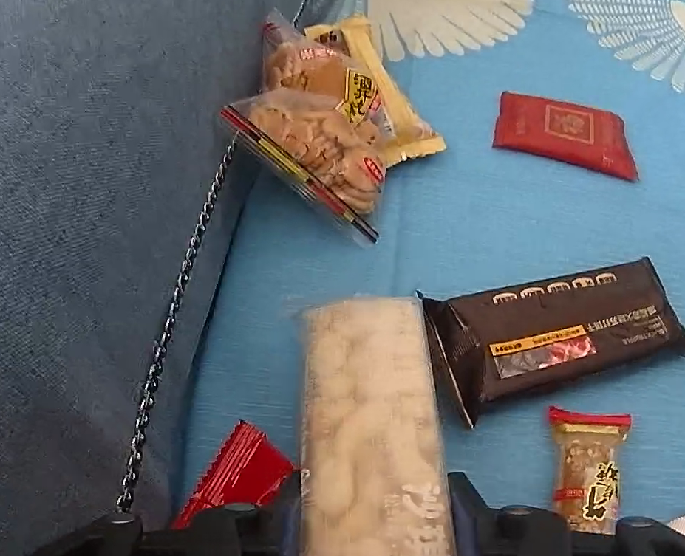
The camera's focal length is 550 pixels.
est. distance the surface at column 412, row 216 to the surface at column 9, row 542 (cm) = 21
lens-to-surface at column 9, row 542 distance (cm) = 9
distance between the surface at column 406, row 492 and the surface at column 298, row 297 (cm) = 12
